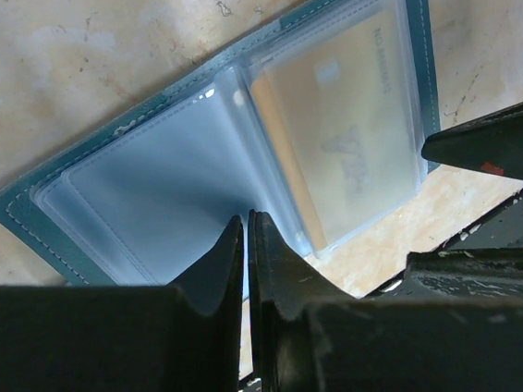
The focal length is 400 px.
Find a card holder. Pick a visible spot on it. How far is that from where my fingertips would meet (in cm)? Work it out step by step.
Where the fingertips would meet: at (251, 222), depth: about 14.9 cm
Card holder: at (281, 133), depth: about 14.1 cm
Ahead = object depth - fingertip depth = 14.1 - 14.9 = -0.8 cm
Right of the fingertips: about 1.1 cm
Down from the fingertips: about -3.2 cm
Total distance = sqrt(ahead^2 + right^2 + down^2) = sqrt((-0.8)^2 + 1.1^2 + (-3.2)^2) = 3.5 cm
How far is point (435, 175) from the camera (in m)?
0.209
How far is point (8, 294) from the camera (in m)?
0.034
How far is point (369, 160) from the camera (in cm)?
16.6
